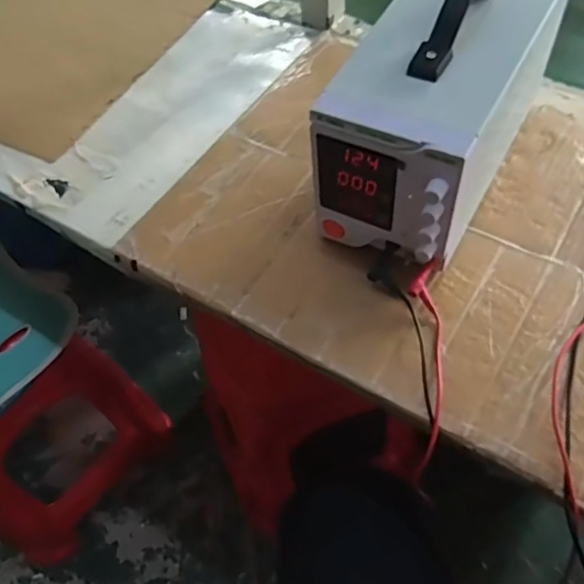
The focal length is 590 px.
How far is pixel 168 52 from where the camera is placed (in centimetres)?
77.3

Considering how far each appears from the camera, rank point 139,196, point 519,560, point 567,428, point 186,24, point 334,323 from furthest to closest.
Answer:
1. point 519,560
2. point 186,24
3. point 139,196
4. point 334,323
5. point 567,428

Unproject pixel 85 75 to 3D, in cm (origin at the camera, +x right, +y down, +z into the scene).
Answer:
(-25.6, -26.4, 75.4)

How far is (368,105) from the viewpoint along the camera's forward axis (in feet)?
1.497

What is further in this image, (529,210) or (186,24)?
(186,24)

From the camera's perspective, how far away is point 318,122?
46.3 cm

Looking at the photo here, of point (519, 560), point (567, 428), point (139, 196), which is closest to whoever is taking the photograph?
point (567, 428)

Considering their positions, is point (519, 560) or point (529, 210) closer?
point (529, 210)

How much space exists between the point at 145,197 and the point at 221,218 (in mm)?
89

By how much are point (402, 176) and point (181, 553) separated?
937 millimetres

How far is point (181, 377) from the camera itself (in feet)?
4.428

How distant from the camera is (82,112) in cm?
71.8

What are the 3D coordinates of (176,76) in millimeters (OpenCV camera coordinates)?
(-143, -259, 747)

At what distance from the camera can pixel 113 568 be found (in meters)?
1.111

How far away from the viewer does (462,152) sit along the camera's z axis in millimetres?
423

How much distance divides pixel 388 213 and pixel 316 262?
0.092 meters

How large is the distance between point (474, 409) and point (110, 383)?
0.754 m

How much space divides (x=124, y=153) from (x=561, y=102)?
483mm

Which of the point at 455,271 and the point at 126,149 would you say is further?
the point at 126,149

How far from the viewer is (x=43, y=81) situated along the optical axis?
0.748m

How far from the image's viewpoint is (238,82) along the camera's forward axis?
72.7 cm

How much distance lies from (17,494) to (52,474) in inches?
11.18

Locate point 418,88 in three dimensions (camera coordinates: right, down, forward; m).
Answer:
(0.095, -0.152, 0.465)
